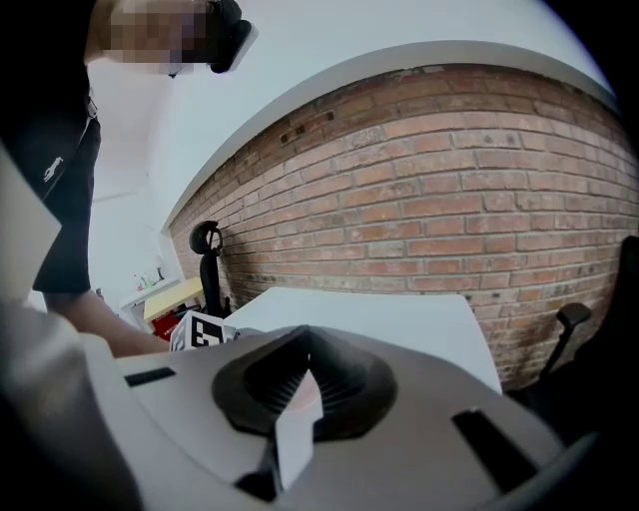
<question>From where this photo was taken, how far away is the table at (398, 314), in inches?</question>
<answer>14.7 inches</answer>
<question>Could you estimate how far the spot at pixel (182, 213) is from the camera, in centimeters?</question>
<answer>110.9 centimeters</answer>
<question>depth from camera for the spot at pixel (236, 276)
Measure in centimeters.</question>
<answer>89.4 centimeters</answer>
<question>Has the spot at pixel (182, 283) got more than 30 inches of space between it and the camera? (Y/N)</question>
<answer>Y</answer>
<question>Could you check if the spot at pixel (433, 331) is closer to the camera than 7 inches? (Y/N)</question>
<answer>N</answer>
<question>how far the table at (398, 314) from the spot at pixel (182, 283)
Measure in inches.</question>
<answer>68.1 inches</answer>
